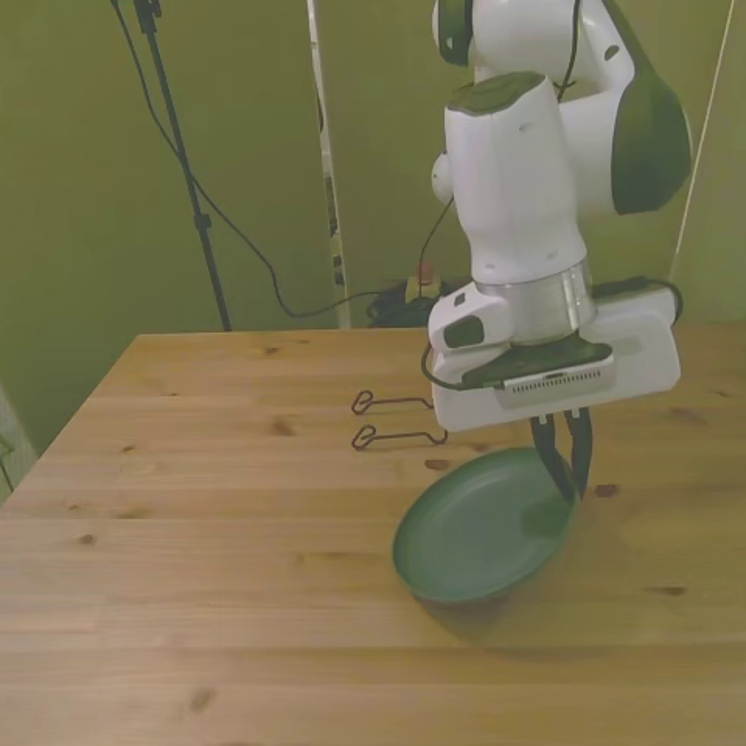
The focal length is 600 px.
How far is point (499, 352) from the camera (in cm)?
46.3
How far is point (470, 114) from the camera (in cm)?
38.9
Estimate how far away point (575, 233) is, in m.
0.427
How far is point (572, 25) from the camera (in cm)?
54.8
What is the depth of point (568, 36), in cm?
55.7
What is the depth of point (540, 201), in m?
0.397
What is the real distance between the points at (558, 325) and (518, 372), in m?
0.061
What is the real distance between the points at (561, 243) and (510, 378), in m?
0.117
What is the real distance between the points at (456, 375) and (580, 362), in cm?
9.7
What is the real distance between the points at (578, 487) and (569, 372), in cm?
11.7
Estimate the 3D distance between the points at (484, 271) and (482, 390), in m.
0.103
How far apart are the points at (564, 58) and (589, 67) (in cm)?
3.3
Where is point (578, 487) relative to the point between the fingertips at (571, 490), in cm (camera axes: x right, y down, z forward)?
0.3, -0.6, -1.6
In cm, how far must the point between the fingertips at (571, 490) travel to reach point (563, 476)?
2.8
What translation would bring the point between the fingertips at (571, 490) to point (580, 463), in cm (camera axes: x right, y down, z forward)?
0.1, -2.8, -2.6
